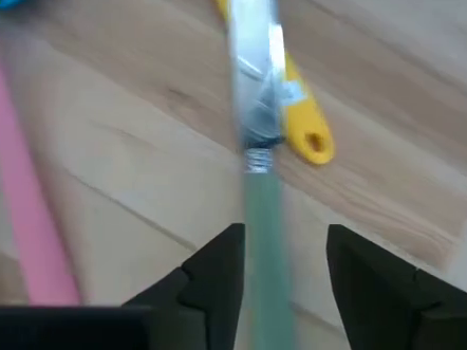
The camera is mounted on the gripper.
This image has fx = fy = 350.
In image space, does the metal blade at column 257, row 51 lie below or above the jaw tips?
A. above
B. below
A.
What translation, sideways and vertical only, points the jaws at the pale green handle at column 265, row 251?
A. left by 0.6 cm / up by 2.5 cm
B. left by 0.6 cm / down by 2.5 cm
B.
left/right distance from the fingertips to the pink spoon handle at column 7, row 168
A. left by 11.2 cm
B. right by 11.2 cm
A.
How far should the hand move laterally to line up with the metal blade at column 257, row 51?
Left by 1.0 cm.
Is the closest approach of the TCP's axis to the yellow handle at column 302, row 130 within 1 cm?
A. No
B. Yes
A.
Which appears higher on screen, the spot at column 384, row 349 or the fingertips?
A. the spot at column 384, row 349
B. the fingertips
B.
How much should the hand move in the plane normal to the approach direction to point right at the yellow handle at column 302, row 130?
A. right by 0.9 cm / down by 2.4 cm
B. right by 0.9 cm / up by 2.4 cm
B.
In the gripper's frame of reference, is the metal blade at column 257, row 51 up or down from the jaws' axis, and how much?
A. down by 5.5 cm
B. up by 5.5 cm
B.
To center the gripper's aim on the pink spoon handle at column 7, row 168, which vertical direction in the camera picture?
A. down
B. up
B.
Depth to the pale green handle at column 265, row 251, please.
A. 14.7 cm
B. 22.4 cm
A.
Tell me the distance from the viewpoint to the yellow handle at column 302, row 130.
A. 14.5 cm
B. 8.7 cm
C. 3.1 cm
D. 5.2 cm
A.
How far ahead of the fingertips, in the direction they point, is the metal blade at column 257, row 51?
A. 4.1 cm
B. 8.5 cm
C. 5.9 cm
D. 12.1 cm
C.
